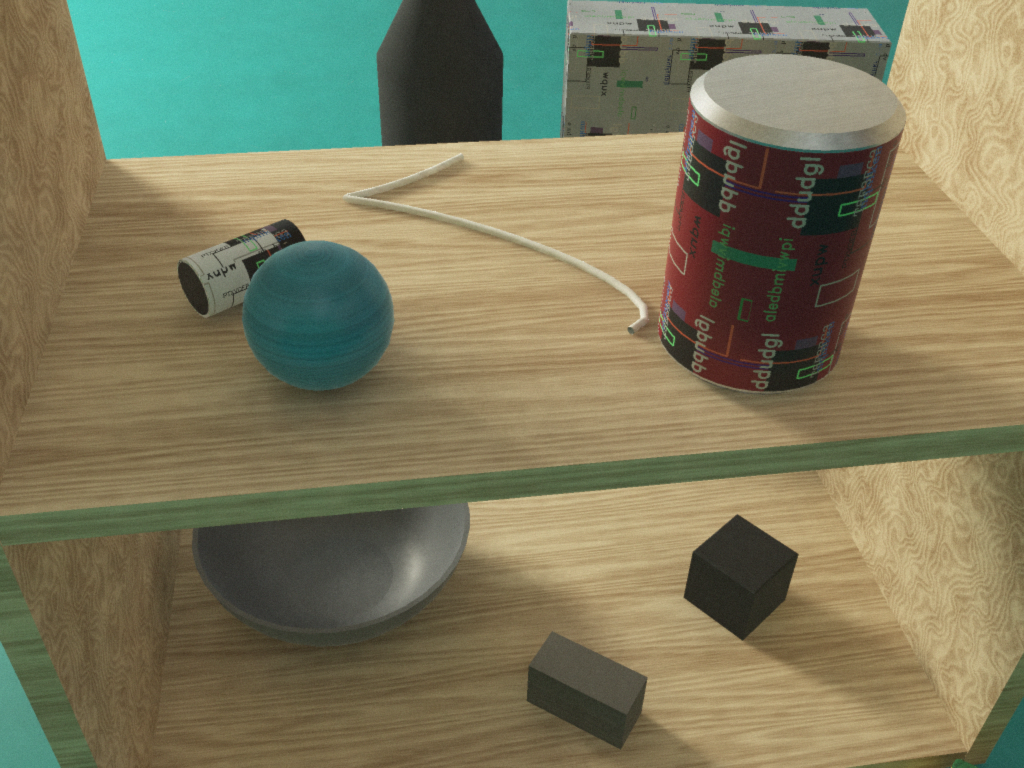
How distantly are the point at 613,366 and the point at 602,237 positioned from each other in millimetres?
99

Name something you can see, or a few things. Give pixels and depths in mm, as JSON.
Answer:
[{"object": "block", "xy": [586, 689], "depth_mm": 537}]

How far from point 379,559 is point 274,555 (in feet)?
0.212

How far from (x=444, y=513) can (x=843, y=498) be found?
0.263 metres

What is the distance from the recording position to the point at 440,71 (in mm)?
679

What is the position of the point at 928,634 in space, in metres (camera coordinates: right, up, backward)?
(0.236, -0.142, -0.582)

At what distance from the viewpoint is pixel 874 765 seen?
54.5cm

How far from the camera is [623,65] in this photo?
2.076 feet

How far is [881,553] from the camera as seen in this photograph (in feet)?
2.067

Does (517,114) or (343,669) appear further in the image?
(517,114)

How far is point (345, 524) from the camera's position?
0.659m

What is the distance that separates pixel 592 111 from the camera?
2.140 feet

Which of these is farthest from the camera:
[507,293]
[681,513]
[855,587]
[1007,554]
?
[681,513]

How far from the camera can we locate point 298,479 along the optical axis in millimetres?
360

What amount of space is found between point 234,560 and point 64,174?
9.97 inches

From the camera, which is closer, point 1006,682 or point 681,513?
point 1006,682

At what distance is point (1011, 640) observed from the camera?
0.504 meters

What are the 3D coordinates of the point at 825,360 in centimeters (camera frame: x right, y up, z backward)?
(12.1, 0.9, -39.6)
